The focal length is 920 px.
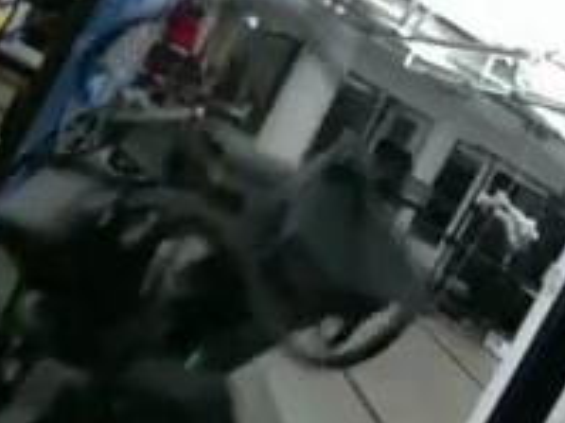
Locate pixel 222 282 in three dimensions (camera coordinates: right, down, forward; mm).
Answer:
(-23, 30, 396)

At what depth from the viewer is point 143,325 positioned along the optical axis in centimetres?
38.5

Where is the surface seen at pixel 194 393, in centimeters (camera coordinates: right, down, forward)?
(-3.0, 6.4, 32.9)

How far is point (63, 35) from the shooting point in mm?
981

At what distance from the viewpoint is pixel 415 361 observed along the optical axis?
558.0cm

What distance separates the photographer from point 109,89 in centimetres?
112.8

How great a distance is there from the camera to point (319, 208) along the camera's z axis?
0.385 meters

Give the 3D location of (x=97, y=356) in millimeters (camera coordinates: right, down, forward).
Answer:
(-70, 57, 369)

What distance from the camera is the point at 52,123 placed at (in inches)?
40.38

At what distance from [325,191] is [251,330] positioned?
0.222 feet

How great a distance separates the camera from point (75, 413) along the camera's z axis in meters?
0.348

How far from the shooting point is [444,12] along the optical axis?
208.20 inches

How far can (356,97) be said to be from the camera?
5.319 m
